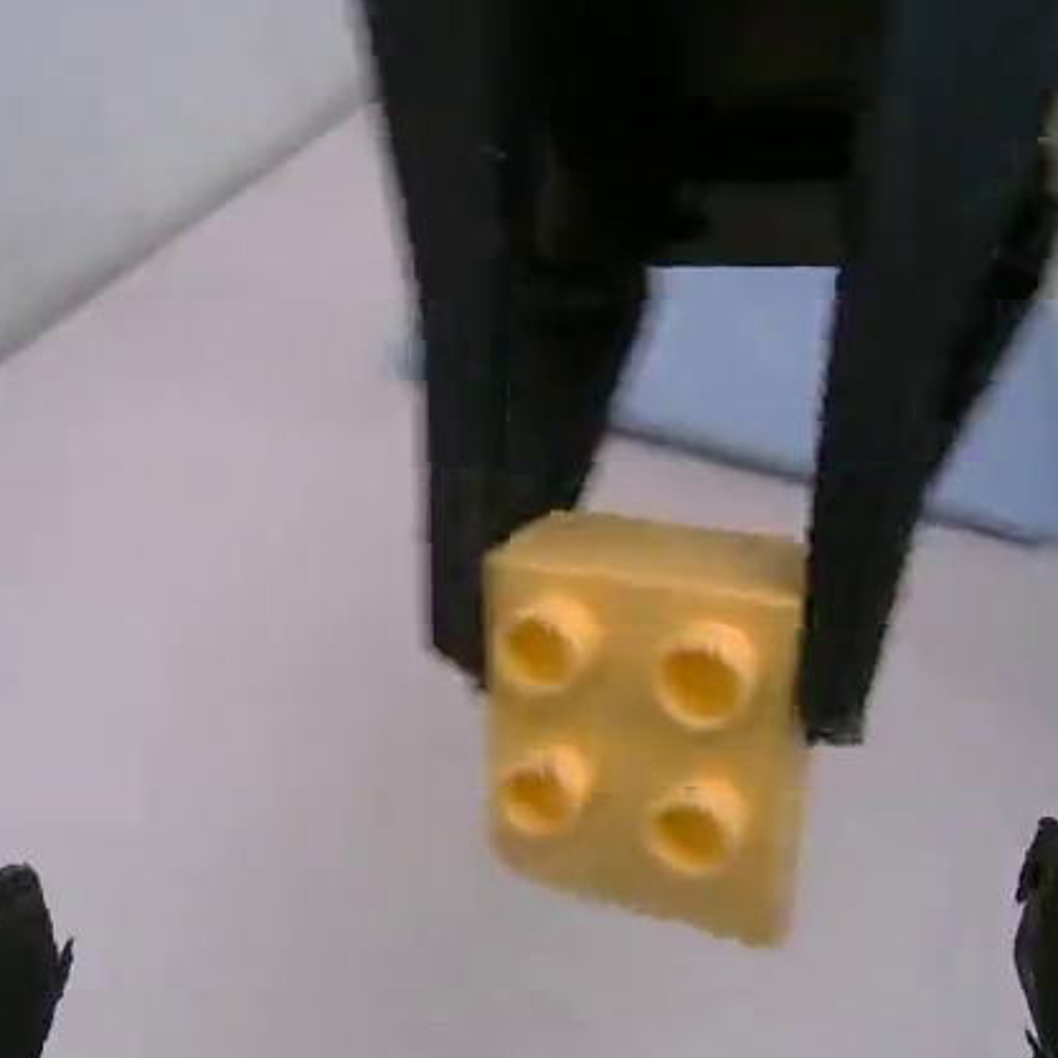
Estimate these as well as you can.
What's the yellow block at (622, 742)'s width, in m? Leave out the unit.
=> 0.031
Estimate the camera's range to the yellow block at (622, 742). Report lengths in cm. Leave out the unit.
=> 9.5
